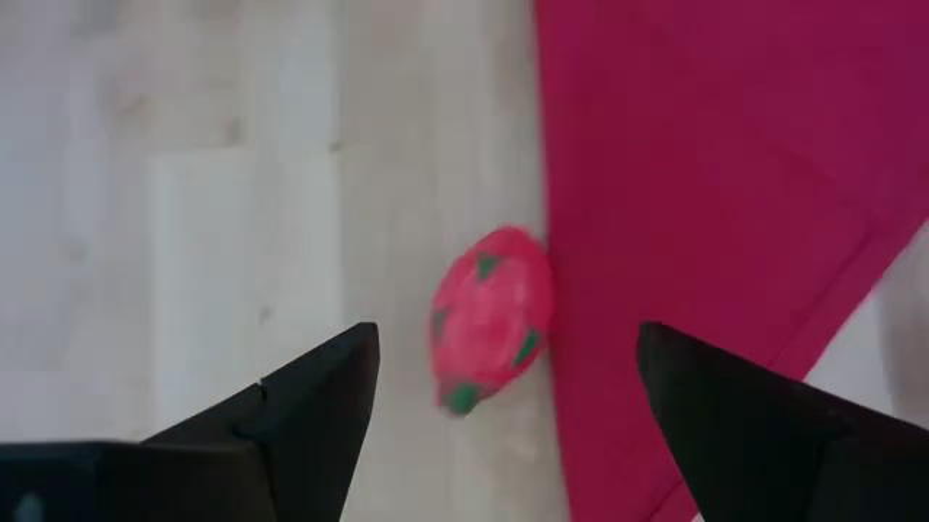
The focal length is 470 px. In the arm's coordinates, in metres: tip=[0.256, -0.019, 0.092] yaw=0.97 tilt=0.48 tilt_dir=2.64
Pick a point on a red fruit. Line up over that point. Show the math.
Red fruit: pixel (491, 302)
Going straight down, the gripper lands at: (506, 340)
Offset right in the image: about -0.005 m
Offset up in the image: about 0.013 m
Image right, in the arm's axes = (cos(yaw), sin(yaw)) = (cos(0.97), sin(0.97)) = (0.565, 0.825)
Image up, in the arm's axes = (-sin(yaw), cos(yaw)) = (-0.825, 0.565)
Move = offset right * image right + offset up * image up = -0.005 * (0.565, 0.825) + 0.013 * (-0.825, 0.565) = (-0.014, 0.003) m
Target = tip + move = (0.256, -0.019) + (-0.014, 0.003) = (0.242, -0.016) m
Length of the move = sqrt((-0.014)^2 + 0.003^2) = 0.014 m
Lined up to begin with (within 0.02 m)? 0.014 < 0.02, so yes
